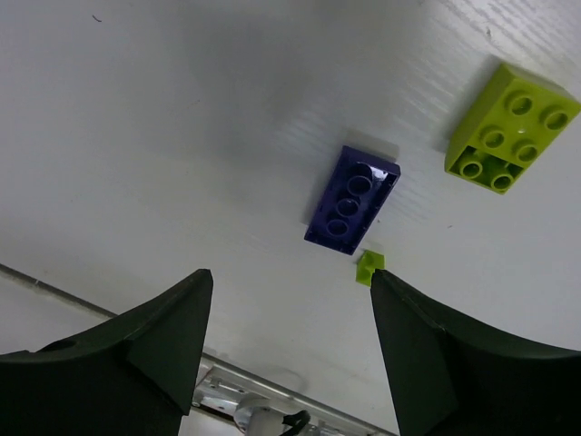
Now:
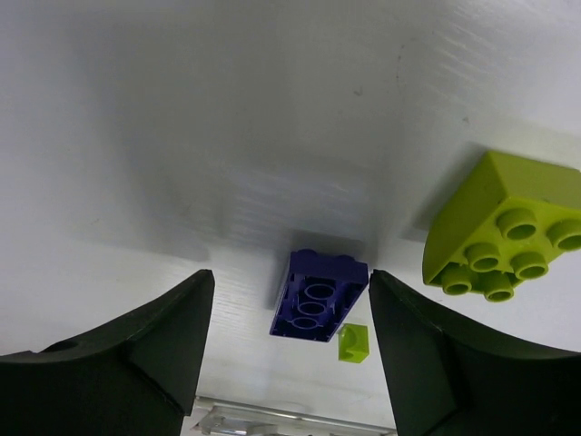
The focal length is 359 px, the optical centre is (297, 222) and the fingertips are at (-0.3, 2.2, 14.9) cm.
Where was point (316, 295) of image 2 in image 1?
[354, 191]
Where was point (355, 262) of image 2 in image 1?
[390, 163]
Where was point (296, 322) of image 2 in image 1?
[330, 225]
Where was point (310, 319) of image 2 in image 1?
[343, 222]
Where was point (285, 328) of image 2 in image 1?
[319, 232]
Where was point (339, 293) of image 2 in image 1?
[373, 192]
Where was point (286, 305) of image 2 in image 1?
[325, 202]
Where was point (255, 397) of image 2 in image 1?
[255, 358]
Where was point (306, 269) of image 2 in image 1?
[352, 157]
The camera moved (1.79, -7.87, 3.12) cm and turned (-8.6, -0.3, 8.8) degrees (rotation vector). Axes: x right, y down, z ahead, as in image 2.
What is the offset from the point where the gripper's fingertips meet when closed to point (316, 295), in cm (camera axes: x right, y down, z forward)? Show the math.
Match in image 1: (354, 191)
Lens distortion: small
Without the rotation = (354, 191) rotated by (8.6, 0.3, -8.8) degrees = (348, 127)
Shift in y = 127 - 295 = -168 px
Pixels from centre = 127 - 222 = -95 px
Depth = (focal length * move down - pixels from centre * move ahead) / shift = (359 * (-7.87) - (-95) * 3.12) / (-168) = (-2825.33 - (-296.4)) / (-168) = -2528.93 / (-168) = 15.1 cm
Right of the camera = (x - centre x) * depth / focal length = (316 - 297) * 15.1 / 359 = 0.8 cm
Down from the camera = (y - centre y) * depth / focal length = (295 - 222) * 15.1 / 359 = 3.1 cm
From the fingertips = (right, down, depth) - fingertips = (0.8, 3.1, 15.1) - (-0.3, 2.2, 14.9) = (1.1, 0.9, 0.2) cm
Would closing now pinch that exact spot? yes
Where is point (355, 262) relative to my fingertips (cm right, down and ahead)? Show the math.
Match in image 1: (390, 163)
Lens distortion: small
Without the rotation = (390, 163) rotated by (8.6, 0.3, -8.8) degrees = (381, 91)
Shift in y = 91 - 262 = -171 px
Pixels from centre = 91 - 222 = -131 px
Depth = (focal length * move down - pixels from centre * move ahead) / shift = (359 * (-7.87) - (-131) * 3.12) / (-171) = (-2825.33 - (-408.72)) / (-171) = -2416.61 / (-171) = 14.1 cm
Right of the camera = (x - centre x) * depth / focal length = (355 - 297) * 14.1 / 359 = 2.3 cm
Down from the camera = (y - centre y) * depth / focal length = (262 - 222) * 14.1 / 359 = 1.6 cm
From the fingertips = (right, down, depth) - fingertips = (2.3, 1.6, 14.1) - (-0.3, 2.2, 14.9) = (2.6, -0.6, -0.8) cm
Would closing now pinch that exact spot? maybe
